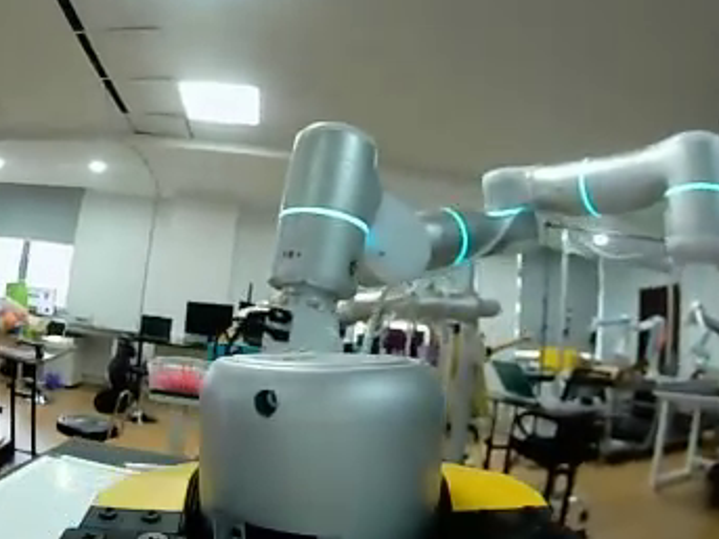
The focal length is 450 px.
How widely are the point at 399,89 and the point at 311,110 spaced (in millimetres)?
739

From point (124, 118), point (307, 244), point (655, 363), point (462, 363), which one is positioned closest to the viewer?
point (307, 244)

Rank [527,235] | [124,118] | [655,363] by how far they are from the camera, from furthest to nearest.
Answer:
[655,363] > [124,118] > [527,235]

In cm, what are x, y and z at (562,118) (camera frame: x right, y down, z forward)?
(152.9, -112.2, 293.4)

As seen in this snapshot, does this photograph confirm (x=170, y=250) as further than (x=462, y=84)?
Yes

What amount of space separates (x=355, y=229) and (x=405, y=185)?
407.5 centimetres

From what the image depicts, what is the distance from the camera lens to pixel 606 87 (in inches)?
95.91

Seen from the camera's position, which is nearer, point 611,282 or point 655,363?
point 655,363

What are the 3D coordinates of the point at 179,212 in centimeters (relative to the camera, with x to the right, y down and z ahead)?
(-208.8, -66.9, 484.1)

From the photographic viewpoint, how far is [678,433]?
11.530ft

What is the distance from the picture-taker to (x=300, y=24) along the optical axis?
2225 mm

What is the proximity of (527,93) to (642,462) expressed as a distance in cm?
331.1

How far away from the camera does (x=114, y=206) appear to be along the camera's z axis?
181.57 inches

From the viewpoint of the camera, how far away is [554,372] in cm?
433.0

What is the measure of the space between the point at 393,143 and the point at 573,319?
9.495 ft

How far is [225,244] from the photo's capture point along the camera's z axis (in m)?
4.960

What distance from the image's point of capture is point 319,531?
0.219ft

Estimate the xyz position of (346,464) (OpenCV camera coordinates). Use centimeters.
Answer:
(-0.2, 3.2, 6.9)

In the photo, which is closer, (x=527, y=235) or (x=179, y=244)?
(x=527, y=235)

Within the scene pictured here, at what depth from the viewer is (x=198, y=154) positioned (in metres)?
3.879

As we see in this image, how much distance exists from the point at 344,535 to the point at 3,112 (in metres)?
4.513

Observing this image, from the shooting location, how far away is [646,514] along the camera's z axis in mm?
2021

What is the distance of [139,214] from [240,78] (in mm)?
2667
